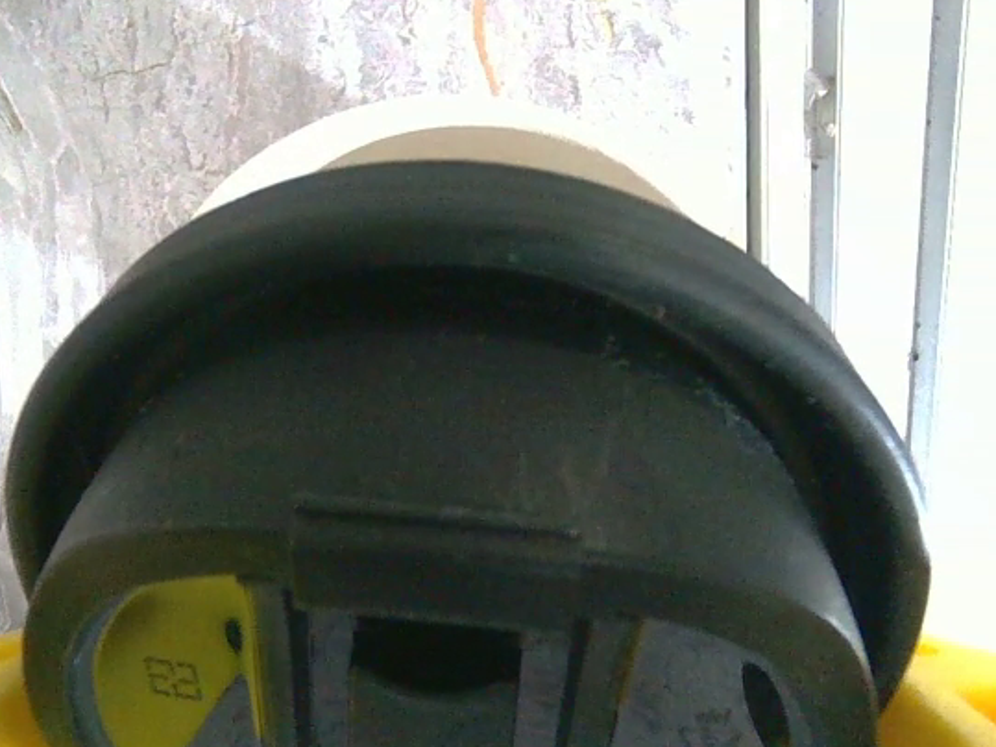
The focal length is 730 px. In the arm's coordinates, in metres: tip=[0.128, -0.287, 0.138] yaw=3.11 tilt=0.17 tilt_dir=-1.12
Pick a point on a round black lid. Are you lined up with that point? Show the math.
Round black lid: at (464, 494)
Going straight down, the gripper lands at: (446, 656)
Offset right in the picture ≈ 0.004 m
Offset up in the picture ≈ 0.038 m
Picture right, in the arm's axes = (cos(yaw), sin(yaw)) = (cos(3.11), sin(3.11)) = (-1.000, 0.032)
Picture up, in the arm's axes = (-sin(yaw), cos(yaw)) = (-0.032, -1.000)
Move = offset right × picture right + offset up × picture up = 0.004 × (-1.000, 0.032) + 0.038 × (-0.032, -1.000) = (-0.005, -0.038) m
Goal = tip + move = (0.128, -0.287) + (-0.005, -0.038) = (0.123, -0.325) m
Length of the move = √((-0.005)² + (-0.038)²) = 0.038 m
Lined up (within 0.02 m)? 0.038 ≥ 0.02, so no
